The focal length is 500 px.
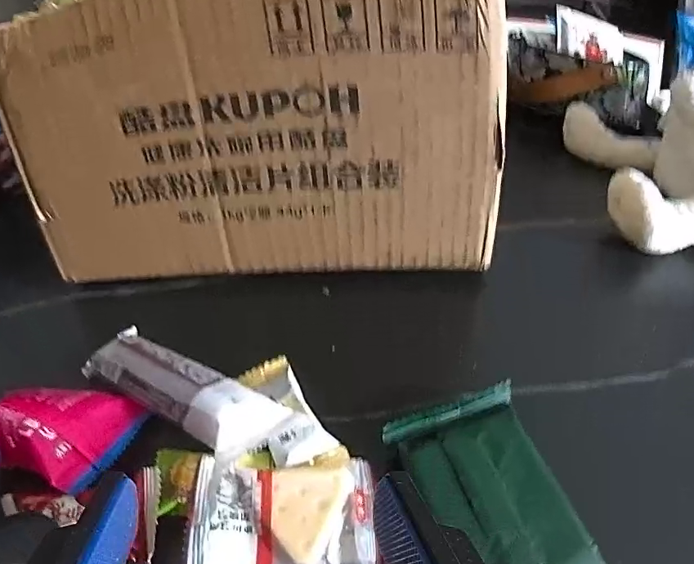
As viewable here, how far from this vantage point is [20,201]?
14.64 inches

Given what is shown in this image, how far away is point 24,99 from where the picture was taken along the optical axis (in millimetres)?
186

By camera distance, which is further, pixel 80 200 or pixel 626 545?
pixel 80 200

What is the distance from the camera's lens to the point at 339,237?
23.6 centimetres

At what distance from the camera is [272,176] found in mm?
217

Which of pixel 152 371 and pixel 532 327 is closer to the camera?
pixel 152 371

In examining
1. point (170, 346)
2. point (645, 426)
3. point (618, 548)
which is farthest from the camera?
point (170, 346)

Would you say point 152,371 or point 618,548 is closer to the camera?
point 618,548

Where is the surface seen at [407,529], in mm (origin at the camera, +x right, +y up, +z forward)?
(14, -49, 92)

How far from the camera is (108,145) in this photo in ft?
0.671

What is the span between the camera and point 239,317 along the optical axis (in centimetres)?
23.4

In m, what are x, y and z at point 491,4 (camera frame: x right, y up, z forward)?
(0.060, 0.108, 0.169)

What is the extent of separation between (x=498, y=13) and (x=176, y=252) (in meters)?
0.185

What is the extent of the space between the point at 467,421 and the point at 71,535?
13.4 cm

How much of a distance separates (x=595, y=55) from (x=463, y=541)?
45.8cm

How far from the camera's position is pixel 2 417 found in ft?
0.489

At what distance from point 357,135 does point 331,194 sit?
0.031 meters

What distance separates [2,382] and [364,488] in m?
0.185

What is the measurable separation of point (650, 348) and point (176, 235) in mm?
236

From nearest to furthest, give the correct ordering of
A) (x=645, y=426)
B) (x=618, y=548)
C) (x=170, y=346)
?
(x=618, y=548) → (x=645, y=426) → (x=170, y=346)

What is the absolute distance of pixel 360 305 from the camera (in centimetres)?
23.8

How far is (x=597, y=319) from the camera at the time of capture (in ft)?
0.738

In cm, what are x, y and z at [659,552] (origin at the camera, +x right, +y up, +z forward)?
(11.5, -8.6, 13.3)
